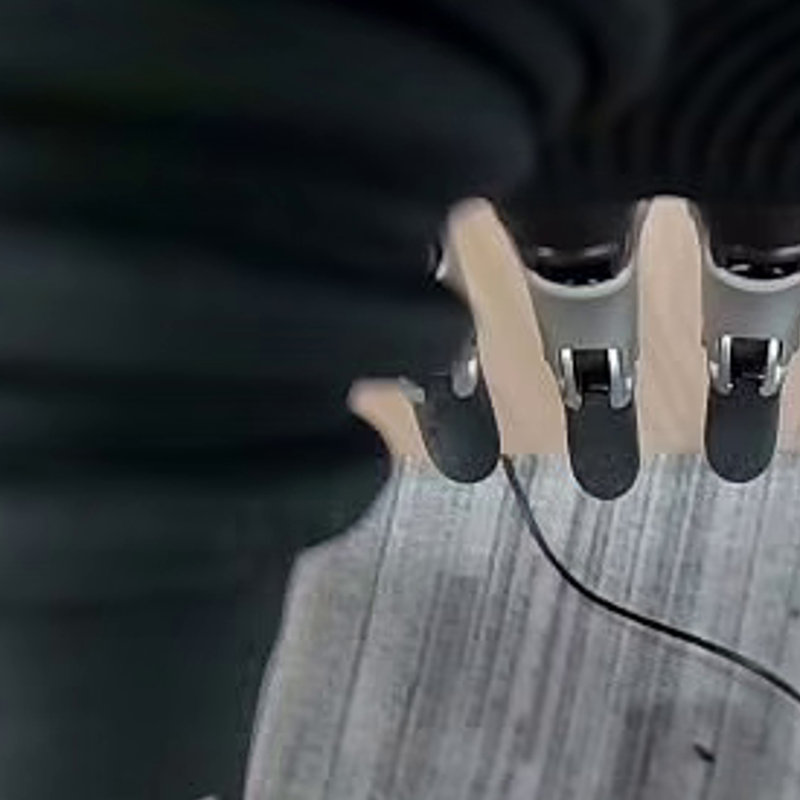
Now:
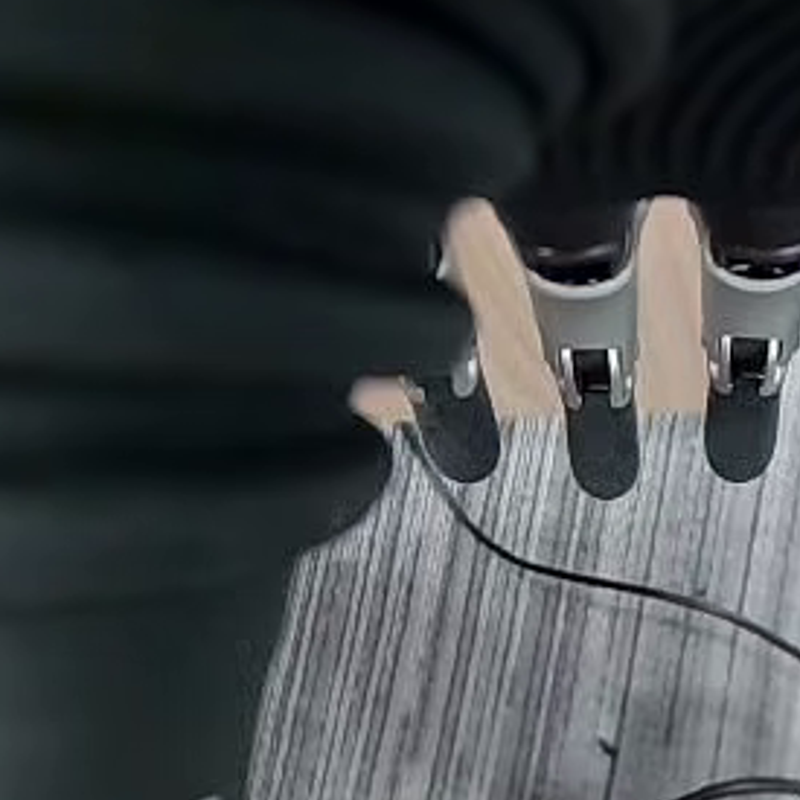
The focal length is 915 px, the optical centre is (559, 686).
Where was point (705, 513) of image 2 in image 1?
out of view
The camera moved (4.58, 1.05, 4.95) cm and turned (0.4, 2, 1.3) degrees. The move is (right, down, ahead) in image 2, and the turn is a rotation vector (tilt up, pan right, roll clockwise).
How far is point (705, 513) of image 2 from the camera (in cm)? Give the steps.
Match in image 1: out of view, so can't triangulate
Depth ≈ 56.6 cm
